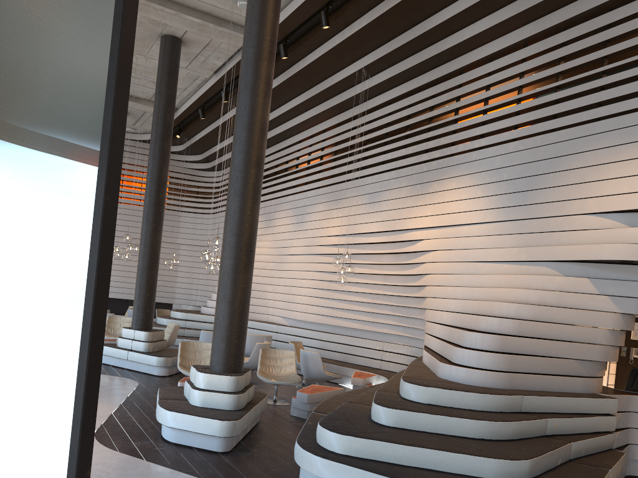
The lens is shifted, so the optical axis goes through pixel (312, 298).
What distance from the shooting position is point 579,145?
6328 mm

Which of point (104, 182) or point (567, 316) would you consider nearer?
point (104, 182)

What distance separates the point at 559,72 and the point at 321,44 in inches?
167

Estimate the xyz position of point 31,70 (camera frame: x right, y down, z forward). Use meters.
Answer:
(-0.70, -0.57, 1.38)

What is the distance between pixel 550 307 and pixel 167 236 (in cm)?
1411

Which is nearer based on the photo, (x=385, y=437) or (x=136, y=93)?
(x=385, y=437)

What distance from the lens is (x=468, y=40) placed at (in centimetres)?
766

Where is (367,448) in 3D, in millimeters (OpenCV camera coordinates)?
(439, 1205, 4407)

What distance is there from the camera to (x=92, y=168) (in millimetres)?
1336

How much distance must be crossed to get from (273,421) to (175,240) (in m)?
12.2

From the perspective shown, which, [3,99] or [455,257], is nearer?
[3,99]

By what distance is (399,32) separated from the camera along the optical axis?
8.35 meters

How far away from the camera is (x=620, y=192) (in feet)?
19.2

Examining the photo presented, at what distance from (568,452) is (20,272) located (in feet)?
16.3

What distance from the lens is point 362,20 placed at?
8.30 m

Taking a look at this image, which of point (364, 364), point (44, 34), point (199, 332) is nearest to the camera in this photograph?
point (44, 34)

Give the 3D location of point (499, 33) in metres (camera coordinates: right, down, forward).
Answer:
(2.51, -3.56, 7.37)

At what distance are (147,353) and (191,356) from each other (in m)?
1.53

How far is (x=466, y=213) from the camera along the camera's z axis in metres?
7.80

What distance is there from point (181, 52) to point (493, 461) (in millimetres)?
9485

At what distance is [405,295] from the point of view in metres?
9.58

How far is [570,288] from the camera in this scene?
6.17 m

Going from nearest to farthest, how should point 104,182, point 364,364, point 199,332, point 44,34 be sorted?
1. point 104,182
2. point 44,34
3. point 364,364
4. point 199,332
